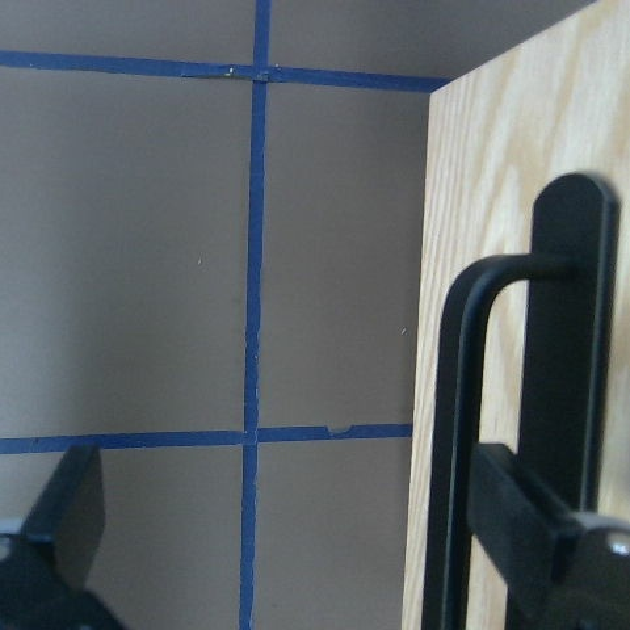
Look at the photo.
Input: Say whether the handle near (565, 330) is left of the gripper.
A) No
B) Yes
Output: A
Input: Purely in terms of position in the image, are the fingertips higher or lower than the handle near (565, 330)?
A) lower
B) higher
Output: A
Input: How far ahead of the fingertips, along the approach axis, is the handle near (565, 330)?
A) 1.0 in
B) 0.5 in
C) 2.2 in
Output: C
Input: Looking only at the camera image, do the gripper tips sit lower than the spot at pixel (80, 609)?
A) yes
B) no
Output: B
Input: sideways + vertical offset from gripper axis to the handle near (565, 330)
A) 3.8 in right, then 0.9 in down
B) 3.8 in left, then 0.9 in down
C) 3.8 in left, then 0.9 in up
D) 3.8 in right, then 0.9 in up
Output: D
